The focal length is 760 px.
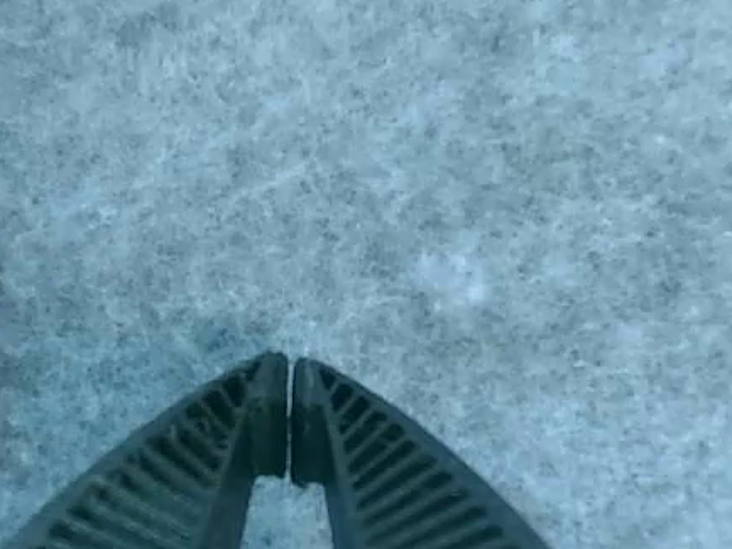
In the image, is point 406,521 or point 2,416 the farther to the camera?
point 2,416

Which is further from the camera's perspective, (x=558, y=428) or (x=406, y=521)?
(x=558, y=428)

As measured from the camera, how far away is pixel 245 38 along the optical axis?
0.150 metres

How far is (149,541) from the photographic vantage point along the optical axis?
8.8 cm

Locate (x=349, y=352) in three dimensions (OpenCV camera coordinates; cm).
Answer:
(-0.3, 1.4, 14.0)

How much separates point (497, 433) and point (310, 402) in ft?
0.129

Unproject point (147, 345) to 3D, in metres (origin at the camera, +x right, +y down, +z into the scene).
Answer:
(-0.041, 0.013, 0.143)

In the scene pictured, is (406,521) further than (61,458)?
No

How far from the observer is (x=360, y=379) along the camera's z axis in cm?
13.9

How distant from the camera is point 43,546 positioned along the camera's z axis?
0.086 meters

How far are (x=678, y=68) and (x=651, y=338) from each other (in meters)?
0.050

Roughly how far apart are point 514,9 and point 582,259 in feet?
0.162

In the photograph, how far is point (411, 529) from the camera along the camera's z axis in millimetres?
91

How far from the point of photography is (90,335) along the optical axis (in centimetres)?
14.4

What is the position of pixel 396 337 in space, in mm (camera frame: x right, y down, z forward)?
(6, 11, 140)

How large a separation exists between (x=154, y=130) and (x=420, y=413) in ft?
0.245

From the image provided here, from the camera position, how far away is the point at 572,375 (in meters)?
0.137

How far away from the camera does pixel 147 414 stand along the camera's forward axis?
0.463 feet

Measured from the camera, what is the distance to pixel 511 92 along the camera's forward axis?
0.468 ft

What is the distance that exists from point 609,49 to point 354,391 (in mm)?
80

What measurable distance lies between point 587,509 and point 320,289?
5.9 cm
